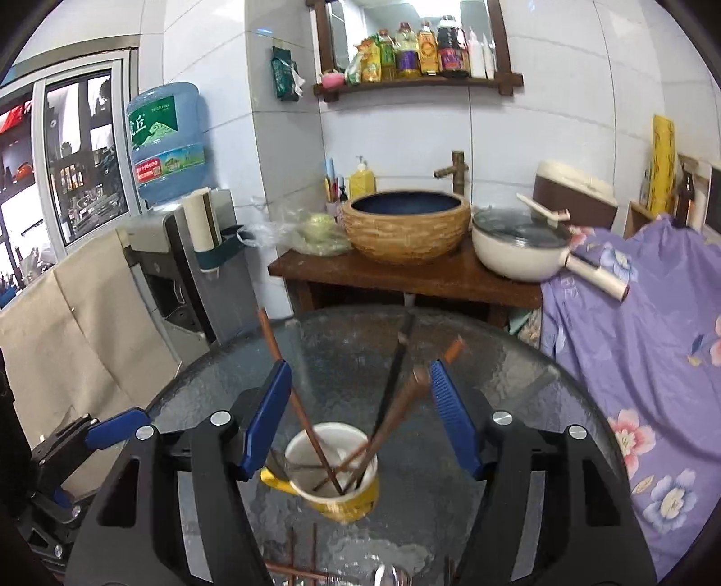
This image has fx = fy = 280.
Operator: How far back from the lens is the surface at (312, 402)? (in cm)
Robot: 39.7 cm
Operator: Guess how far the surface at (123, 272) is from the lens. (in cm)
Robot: 75.1 cm
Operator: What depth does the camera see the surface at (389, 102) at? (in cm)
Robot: 86.4 cm
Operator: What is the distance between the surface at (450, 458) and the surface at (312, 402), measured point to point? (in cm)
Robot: 21.9 cm
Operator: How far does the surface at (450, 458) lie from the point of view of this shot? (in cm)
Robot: 29.2 cm
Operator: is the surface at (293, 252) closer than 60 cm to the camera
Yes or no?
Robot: no
